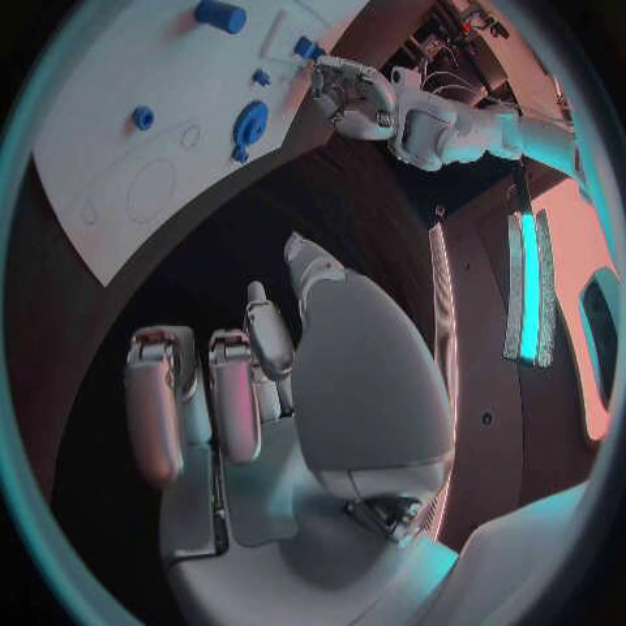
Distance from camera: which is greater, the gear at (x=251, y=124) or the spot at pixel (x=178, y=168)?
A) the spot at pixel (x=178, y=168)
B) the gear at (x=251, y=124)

B

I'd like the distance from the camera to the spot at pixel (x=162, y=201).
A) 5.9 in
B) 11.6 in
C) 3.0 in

A

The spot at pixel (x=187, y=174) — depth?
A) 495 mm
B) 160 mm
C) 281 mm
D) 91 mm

B

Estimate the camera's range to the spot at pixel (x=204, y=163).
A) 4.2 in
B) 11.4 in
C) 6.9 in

C

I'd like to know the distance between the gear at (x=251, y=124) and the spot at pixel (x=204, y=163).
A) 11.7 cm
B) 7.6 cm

B

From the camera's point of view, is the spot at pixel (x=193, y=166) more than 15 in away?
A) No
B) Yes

A

